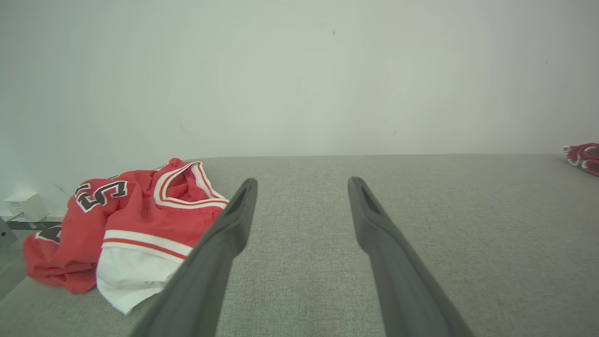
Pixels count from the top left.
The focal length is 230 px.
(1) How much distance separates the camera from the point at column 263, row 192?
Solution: About 13.7 inches from the camera.
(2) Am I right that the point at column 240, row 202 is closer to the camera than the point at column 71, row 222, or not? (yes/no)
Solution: Yes
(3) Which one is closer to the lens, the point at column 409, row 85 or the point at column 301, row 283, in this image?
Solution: The point at column 301, row 283, by the look of it.
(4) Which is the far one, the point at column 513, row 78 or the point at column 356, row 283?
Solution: The point at column 513, row 78 is the farther one.
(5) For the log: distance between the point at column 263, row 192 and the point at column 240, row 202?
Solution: Just about 10.2 inches.
